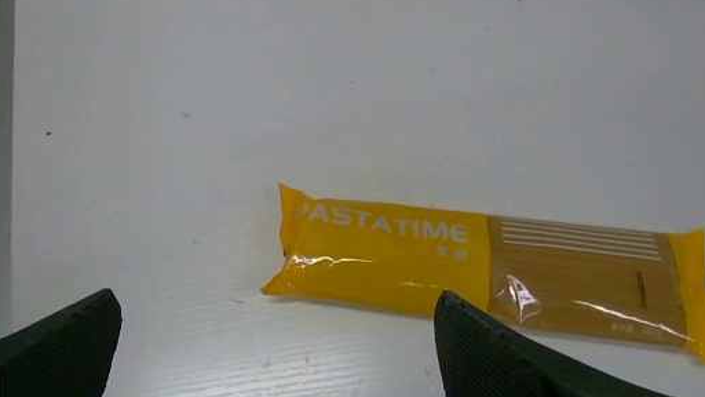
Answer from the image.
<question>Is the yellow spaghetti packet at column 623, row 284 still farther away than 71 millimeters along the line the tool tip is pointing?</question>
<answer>Yes.</answer>
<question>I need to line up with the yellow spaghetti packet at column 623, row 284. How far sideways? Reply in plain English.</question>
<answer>The horizontal offset in the image from the tool tip to the yellow spaghetti packet at column 623, row 284 is 22.8 centimeters to the right.</answer>
